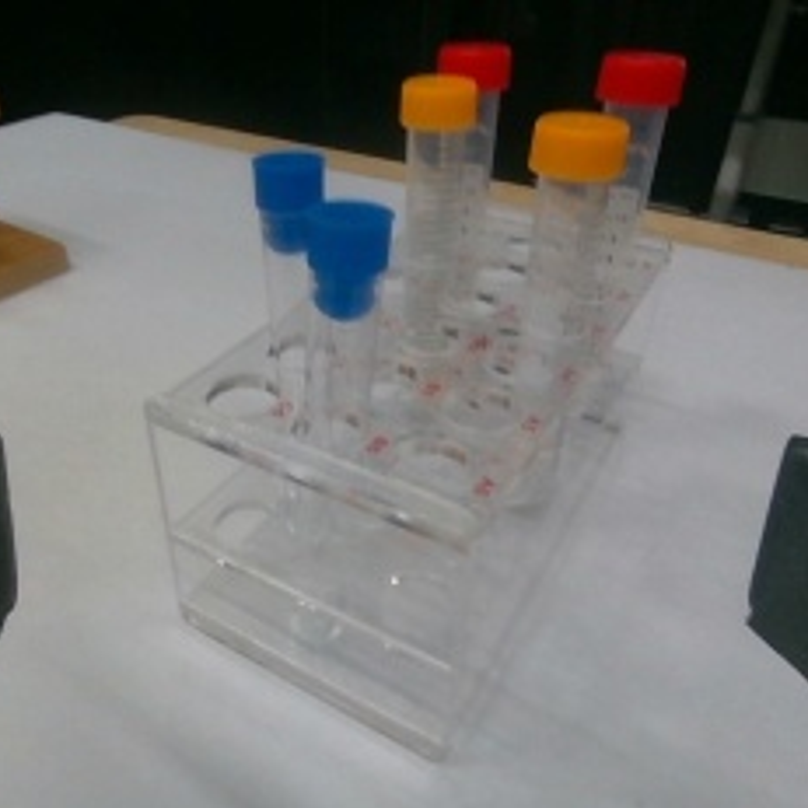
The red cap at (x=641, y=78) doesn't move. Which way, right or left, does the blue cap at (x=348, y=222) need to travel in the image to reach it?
right
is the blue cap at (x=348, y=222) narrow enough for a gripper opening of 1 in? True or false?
true
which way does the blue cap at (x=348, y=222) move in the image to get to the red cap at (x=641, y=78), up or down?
up
